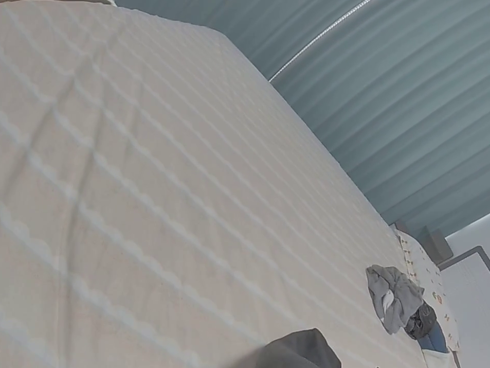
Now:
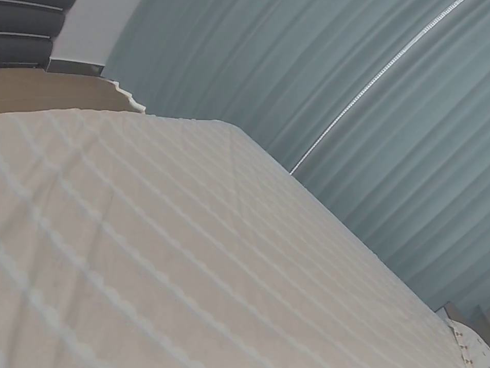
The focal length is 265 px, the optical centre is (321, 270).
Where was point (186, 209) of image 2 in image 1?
[196, 88]
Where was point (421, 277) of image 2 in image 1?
[377, 192]
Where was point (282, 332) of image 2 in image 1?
[266, 180]
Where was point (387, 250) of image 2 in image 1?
[349, 163]
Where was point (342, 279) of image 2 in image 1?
[309, 167]
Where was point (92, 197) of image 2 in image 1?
[132, 67]
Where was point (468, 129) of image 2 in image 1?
[436, 65]
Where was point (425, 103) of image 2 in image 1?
[400, 35]
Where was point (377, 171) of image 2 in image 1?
[348, 90]
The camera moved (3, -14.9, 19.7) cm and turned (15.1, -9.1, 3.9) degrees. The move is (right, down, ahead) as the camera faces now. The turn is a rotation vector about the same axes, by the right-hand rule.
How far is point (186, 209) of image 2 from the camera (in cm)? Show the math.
Match in image 1: (196, 88)
Lens distortion: too large to triangulate
Estimated depth ≈ 48.6 cm
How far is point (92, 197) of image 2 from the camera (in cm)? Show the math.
Match in image 1: (132, 67)
Lens distortion: too large to triangulate
Estimated depth ≈ 32.7 cm
